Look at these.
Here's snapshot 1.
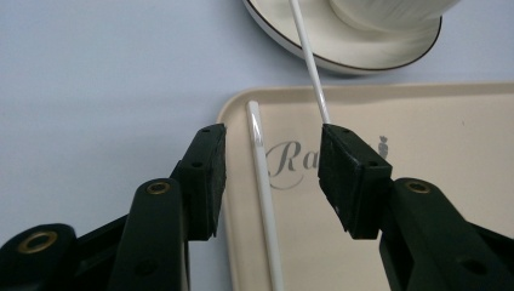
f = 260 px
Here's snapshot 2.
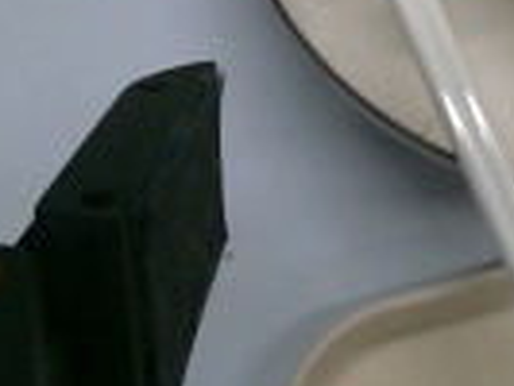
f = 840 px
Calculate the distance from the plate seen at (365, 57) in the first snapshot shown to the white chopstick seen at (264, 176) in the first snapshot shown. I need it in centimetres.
13.5 cm
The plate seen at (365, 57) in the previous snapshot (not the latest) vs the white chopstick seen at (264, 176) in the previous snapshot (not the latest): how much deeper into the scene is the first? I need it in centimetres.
4.9 cm
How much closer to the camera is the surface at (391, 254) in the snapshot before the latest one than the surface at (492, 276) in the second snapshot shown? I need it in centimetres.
12.3 cm
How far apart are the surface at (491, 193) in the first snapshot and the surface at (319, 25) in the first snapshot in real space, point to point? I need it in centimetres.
19.3 cm
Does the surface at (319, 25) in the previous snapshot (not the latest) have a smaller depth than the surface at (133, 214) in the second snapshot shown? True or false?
False
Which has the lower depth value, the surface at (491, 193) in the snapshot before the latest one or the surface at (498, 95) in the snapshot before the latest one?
The surface at (491, 193) in the snapshot before the latest one
